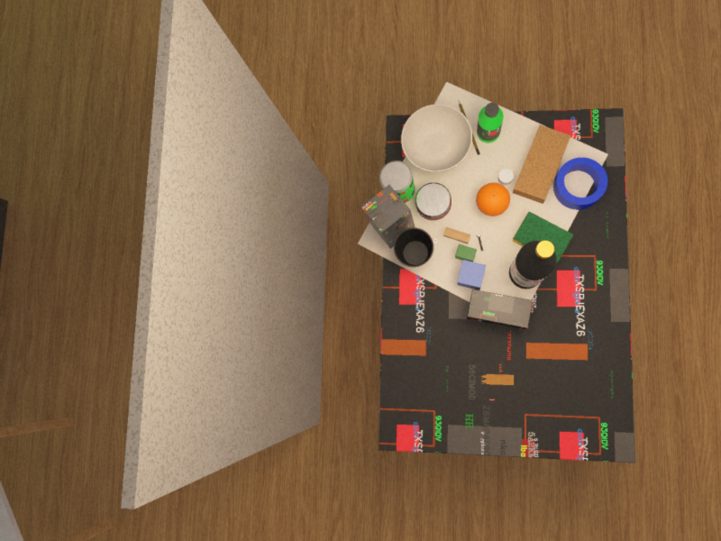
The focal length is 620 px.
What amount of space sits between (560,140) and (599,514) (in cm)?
117.5

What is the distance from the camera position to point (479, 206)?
4.578 feet

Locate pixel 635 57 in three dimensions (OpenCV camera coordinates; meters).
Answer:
(0.923, -0.715, 2.064)

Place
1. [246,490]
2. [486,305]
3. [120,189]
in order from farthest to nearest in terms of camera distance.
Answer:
1. [120,189]
2. [246,490]
3. [486,305]

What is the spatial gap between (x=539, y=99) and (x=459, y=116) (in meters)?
0.791

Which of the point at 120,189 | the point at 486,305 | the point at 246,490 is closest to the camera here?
the point at 486,305

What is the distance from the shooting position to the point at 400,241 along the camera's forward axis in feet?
4.619

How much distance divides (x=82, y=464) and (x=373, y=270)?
1.215 meters

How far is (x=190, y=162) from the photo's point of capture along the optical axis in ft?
3.355

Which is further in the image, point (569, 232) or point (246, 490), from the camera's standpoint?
point (246, 490)

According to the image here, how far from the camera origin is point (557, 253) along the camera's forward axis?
1371mm

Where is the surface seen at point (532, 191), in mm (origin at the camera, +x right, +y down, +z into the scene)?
(389, -179, 1395)

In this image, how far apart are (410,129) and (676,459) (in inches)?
51.26

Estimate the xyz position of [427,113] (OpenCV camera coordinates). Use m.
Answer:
(0.158, -0.371, 1.452)

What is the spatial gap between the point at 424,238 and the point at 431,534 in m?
1.048

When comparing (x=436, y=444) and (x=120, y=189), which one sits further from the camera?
(x=120, y=189)

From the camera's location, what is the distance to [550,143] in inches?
55.29

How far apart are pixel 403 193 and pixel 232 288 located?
44.1 cm

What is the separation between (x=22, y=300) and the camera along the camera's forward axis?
7.426 ft

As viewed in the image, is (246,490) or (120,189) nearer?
(246,490)

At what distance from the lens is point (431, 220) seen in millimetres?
1451

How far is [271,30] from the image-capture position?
7.467 feet

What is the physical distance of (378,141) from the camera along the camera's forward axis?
2.153 m
